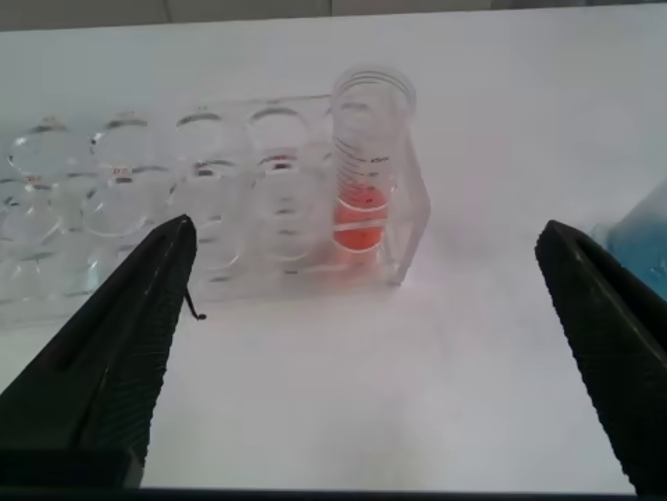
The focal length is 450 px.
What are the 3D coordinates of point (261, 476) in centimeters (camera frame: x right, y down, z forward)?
(-3.3, 10.4, 20.6)

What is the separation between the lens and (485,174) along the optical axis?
300 mm

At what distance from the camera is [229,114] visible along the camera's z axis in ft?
0.736

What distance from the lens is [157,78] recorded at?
328 millimetres

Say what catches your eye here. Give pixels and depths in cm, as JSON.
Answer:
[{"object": "red-pigment test tube", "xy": [367, 160], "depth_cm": 18.3}]

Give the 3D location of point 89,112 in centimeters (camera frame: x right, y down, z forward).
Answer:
(-17.1, -9.7, 31.0)

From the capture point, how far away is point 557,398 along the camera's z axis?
0.231m

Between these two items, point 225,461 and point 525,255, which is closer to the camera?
point 225,461

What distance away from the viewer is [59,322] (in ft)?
0.769

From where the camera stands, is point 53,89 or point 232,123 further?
point 53,89

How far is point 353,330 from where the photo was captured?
0.796 feet

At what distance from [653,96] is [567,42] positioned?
80 millimetres

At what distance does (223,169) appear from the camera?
0.212m

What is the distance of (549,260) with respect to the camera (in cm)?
11.6

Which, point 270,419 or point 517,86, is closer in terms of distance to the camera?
point 270,419

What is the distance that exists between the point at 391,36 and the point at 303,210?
22.7 cm

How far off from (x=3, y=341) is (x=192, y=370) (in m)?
0.101

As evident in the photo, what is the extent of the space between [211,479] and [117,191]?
13.9cm
